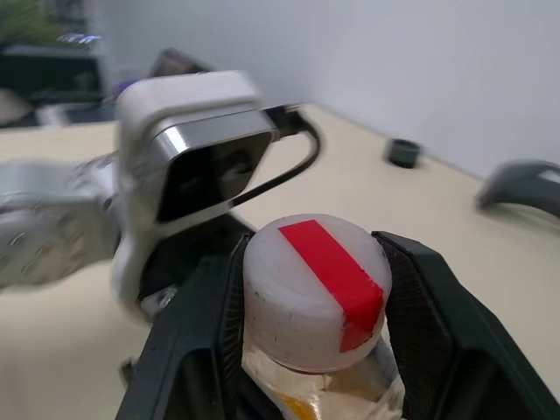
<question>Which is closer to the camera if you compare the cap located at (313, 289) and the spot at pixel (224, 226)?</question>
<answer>In this photo, of the cap located at (313, 289) and the spot at pixel (224, 226), the one closer to the camera is the cap located at (313, 289).</answer>
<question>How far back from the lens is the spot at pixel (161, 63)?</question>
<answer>Seen from the camera, the spot at pixel (161, 63) lies at a depth of 1023 mm.</answer>
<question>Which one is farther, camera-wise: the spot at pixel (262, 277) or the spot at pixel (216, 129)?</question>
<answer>When the spot at pixel (262, 277) and the spot at pixel (216, 129) are compared by camera distance, the farther is the spot at pixel (216, 129).</answer>
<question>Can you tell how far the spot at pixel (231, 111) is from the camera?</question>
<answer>Looking through the camera, the spot at pixel (231, 111) is about 119 mm away.</answer>
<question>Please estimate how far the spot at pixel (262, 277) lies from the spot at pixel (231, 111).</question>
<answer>The spot at pixel (262, 277) and the spot at pixel (231, 111) are 65 mm apart.</answer>
